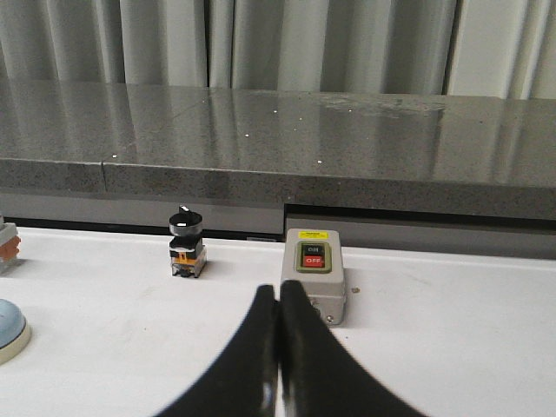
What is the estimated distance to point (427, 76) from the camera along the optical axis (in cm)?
105.4

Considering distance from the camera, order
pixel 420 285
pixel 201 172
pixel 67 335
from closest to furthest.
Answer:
1. pixel 67 335
2. pixel 420 285
3. pixel 201 172

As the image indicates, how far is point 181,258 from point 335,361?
0.396 m

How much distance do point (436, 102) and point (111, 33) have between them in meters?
0.804

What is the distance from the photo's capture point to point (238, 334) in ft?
0.281

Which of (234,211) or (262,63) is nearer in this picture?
(234,211)

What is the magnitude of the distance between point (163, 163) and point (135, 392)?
27.2 centimetres

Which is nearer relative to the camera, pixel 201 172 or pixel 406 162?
pixel 201 172

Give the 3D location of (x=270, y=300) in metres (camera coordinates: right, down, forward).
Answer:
(-0.001, 0.024, 0.100)

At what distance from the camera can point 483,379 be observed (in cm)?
34.5

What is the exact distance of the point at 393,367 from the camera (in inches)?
13.94

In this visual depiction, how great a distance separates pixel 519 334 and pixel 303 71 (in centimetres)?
84.3

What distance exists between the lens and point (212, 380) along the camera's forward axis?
70mm

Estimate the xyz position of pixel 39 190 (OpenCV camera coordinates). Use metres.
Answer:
(-0.300, -0.010, 0.550)

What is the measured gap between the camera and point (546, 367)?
14.08 inches

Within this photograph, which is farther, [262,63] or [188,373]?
[262,63]

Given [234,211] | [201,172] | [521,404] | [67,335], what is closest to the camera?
[521,404]

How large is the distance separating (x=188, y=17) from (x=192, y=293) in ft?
2.607

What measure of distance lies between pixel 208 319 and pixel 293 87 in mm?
829

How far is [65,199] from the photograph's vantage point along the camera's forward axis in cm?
55.5

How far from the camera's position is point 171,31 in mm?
1055

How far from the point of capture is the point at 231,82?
3.579 feet

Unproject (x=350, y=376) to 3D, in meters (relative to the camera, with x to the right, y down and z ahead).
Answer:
(0.012, 0.029, 0.070)
